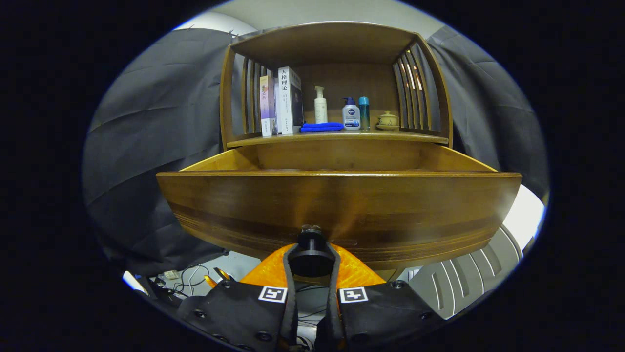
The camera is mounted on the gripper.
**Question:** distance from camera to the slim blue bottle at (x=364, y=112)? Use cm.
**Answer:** Depth: 48.9 centimeters.

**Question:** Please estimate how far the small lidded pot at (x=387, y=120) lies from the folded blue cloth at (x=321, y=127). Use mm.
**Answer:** The distance is about 242 millimeters.

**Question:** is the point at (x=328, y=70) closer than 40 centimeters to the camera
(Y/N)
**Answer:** N.

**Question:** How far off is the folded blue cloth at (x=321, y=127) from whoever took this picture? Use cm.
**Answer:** It's roughly 47.1 centimeters from the lens.

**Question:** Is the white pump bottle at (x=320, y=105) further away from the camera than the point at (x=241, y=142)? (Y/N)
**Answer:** Y.

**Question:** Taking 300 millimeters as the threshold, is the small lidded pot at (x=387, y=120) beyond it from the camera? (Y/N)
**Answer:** Y.

